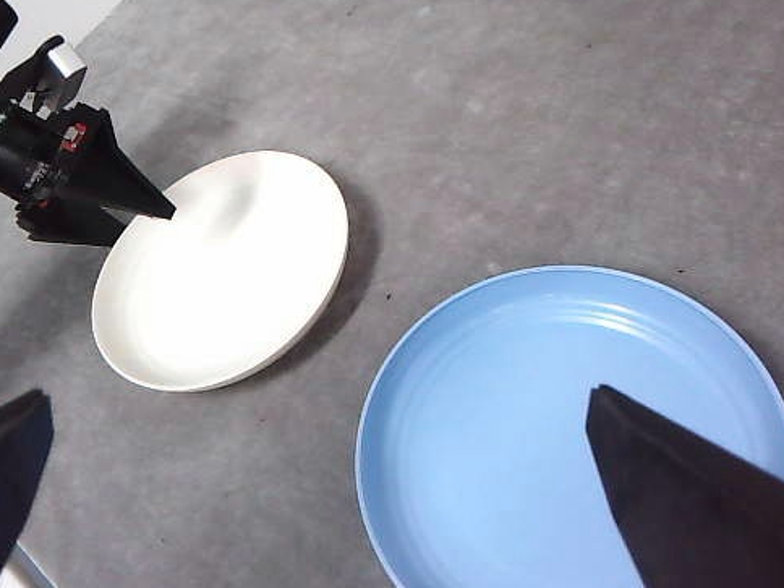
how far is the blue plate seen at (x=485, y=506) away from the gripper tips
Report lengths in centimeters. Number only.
27.0
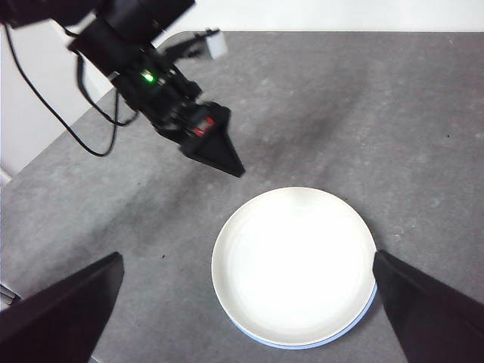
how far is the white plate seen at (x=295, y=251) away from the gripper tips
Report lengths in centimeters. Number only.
33.6
